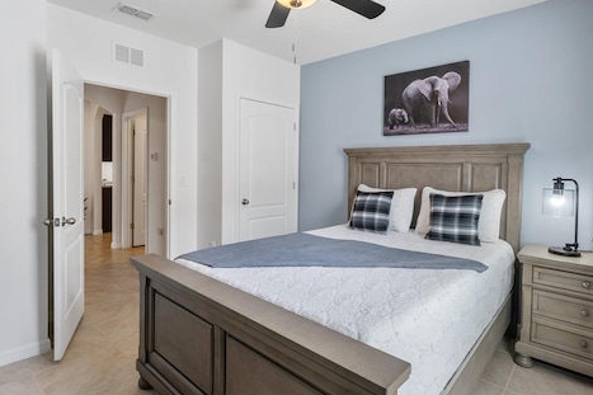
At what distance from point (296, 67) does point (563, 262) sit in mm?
3401

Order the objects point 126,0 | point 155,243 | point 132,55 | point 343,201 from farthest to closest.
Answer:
point 155,243, point 343,201, point 132,55, point 126,0

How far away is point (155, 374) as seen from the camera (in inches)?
78.0

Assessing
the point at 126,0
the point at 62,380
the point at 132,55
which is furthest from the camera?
the point at 132,55

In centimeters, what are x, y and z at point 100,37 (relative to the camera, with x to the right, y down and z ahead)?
(-172, -142, 312)

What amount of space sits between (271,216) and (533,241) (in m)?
2.64

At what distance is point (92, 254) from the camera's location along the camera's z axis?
5069mm

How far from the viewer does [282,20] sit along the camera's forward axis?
217 cm

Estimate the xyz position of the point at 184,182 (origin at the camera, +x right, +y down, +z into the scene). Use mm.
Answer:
(-1202, -180, 3883)

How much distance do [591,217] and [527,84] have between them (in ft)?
3.59

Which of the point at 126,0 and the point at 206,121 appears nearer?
the point at 126,0

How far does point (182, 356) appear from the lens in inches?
70.9

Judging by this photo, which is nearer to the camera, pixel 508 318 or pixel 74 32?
pixel 508 318

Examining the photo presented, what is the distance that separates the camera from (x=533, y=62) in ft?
8.21

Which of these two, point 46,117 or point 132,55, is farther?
point 132,55

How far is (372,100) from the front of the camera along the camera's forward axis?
140 inches

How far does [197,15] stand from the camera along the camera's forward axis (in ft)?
9.66

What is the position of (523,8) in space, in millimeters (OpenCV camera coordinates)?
(1787, -1488, 2506)

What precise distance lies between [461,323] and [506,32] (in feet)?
7.75

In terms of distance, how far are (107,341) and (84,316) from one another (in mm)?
552

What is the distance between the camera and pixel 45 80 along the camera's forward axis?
249 centimetres

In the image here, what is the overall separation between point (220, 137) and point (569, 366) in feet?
10.9

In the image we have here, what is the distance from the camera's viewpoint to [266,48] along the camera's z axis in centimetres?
372
